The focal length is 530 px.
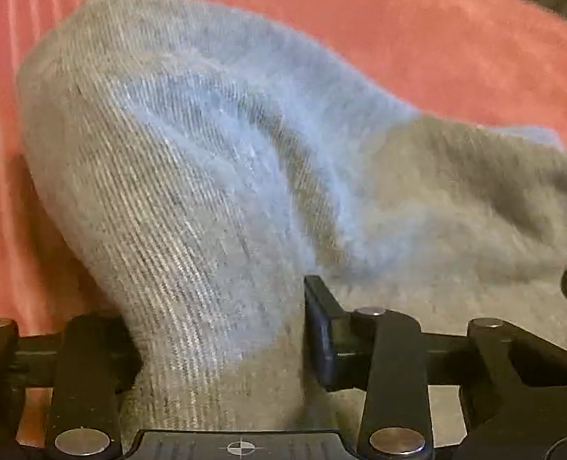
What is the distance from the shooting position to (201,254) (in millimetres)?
116

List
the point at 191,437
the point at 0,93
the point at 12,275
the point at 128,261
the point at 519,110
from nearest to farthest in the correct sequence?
the point at 191,437
the point at 128,261
the point at 12,275
the point at 0,93
the point at 519,110

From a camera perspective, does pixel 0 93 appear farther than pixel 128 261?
Yes

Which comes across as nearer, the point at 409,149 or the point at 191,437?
the point at 191,437

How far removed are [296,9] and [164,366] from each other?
301 mm

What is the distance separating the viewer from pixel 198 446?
6.6 cm

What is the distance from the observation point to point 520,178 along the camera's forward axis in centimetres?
22.1

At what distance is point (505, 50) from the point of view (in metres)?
0.470

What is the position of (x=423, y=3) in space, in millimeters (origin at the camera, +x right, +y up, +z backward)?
(134, 207, -455)

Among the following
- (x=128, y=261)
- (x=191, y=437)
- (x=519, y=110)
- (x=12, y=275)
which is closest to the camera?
(x=191, y=437)

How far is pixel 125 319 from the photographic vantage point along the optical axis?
10.7 centimetres

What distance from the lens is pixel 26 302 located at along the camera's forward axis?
16.2 cm

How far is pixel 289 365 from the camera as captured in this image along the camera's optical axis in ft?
0.408

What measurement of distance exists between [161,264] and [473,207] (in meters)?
0.152

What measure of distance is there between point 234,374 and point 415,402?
0.047m

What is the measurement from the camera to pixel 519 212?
22.2 cm

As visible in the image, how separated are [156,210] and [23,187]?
0.096 m

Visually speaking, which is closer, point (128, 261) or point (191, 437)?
point (191, 437)

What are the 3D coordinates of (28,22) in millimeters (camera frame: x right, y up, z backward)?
(-127, 102, -232)

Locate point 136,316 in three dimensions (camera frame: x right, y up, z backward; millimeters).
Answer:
(-30, -18, -106)

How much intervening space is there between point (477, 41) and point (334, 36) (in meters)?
0.189

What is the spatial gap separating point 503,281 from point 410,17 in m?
0.290

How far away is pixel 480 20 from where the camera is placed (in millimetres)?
497
